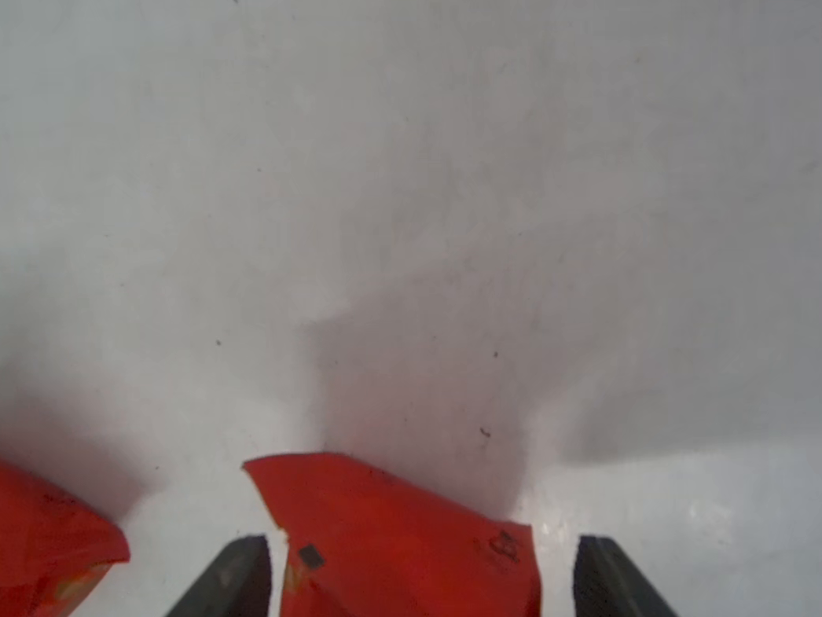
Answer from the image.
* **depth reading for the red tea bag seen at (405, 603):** 3 inches.
